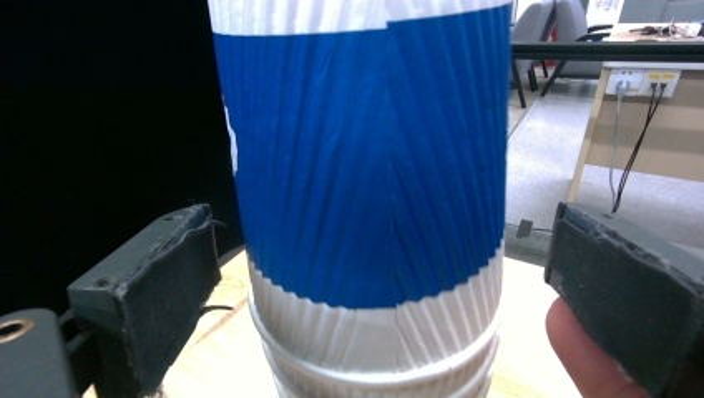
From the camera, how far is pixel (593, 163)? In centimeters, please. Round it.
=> 132 centimeters.
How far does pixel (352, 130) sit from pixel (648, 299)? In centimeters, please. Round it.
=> 6 centimeters.
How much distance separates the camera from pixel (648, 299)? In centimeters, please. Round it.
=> 6 centimeters.
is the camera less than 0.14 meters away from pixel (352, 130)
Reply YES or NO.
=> YES.
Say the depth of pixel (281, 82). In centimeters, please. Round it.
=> 6 centimeters.
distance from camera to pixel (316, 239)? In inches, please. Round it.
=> 3 inches.
